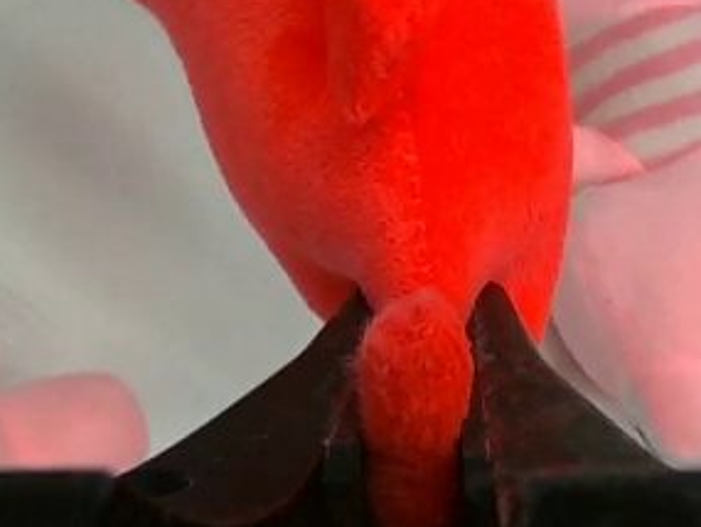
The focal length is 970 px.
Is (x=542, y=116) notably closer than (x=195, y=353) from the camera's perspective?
Yes

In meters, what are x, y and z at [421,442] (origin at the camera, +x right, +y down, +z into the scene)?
(0.007, 0.018, 0.098)

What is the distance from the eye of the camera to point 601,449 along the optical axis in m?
0.082

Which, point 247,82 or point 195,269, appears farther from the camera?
point 195,269

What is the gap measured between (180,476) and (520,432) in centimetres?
2.9

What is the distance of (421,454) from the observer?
0.097m

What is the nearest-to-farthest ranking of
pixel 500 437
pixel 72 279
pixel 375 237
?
pixel 500 437, pixel 375 237, pixel 72 279

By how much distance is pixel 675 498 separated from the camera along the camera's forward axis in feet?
0.108

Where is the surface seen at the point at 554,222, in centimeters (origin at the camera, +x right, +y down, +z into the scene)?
(3.1, -0.6, 14.4)

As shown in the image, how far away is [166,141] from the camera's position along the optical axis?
1.128 ft

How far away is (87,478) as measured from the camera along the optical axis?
0.125 feet

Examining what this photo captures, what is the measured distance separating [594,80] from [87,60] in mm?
187

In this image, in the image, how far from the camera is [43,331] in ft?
1.048

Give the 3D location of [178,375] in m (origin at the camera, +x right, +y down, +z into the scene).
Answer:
(-0.056, 0.037, 0.333)

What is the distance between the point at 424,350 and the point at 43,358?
240mm

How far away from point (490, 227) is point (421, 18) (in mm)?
29

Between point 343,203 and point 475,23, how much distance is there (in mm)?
32

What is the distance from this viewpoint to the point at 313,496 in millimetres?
73

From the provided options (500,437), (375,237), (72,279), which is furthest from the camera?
(72,279)

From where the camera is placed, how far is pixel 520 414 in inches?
3.59

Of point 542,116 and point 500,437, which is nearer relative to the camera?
point 500,437

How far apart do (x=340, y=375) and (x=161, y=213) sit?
9.61 inches

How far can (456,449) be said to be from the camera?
0.097 metres
